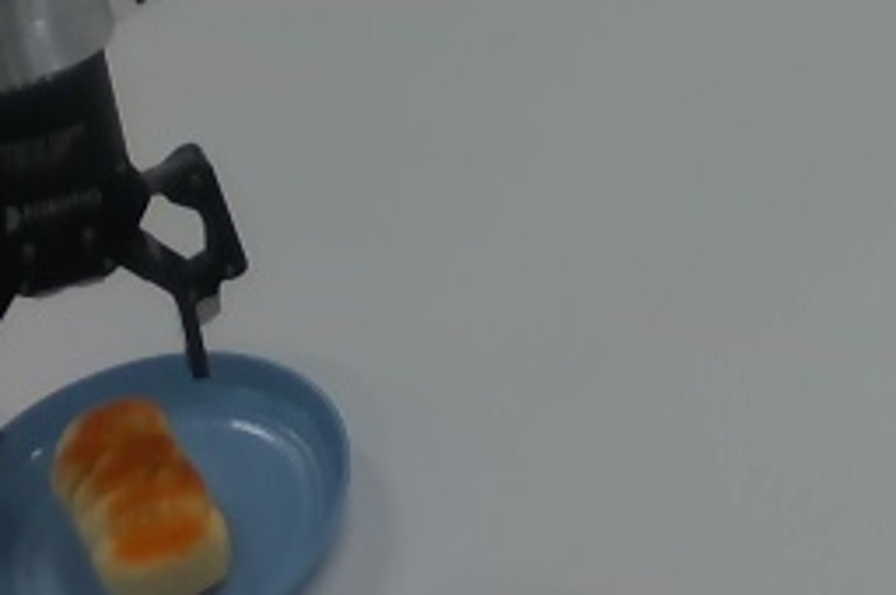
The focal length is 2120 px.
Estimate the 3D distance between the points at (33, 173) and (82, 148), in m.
0.022
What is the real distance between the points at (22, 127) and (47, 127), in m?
0.010
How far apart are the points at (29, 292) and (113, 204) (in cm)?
5.2
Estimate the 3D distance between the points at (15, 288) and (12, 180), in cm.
6.0
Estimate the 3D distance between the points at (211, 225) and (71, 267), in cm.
6.3
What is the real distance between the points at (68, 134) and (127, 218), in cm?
6.1
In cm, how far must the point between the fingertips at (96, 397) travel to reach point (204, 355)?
5.2
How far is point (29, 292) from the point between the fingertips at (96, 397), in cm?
6.7
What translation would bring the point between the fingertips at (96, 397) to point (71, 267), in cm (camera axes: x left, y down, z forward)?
0.3, -6.2, -3.4
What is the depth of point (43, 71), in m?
0.878
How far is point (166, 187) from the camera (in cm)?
93.6
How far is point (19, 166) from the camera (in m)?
0.878
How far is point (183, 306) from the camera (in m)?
0.952
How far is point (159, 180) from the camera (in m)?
0.934
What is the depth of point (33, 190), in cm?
88.2
